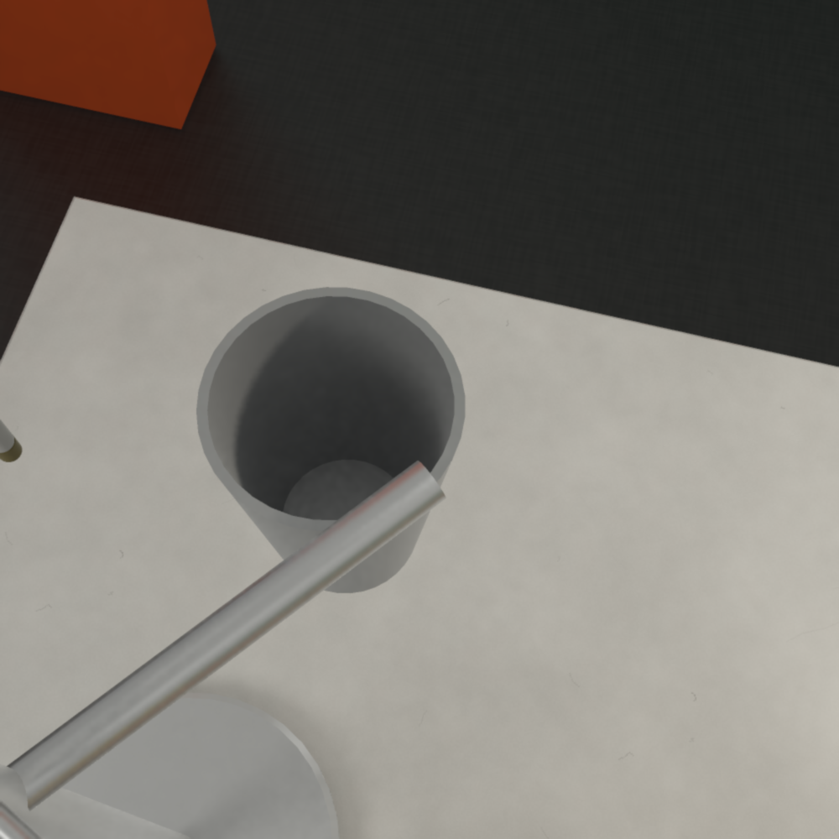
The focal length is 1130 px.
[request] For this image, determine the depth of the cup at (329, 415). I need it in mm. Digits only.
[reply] 376
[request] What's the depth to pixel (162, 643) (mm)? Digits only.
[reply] 543
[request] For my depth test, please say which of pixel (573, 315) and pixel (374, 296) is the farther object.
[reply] pixel (573, 315)
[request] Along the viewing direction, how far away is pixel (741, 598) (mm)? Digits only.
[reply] 557
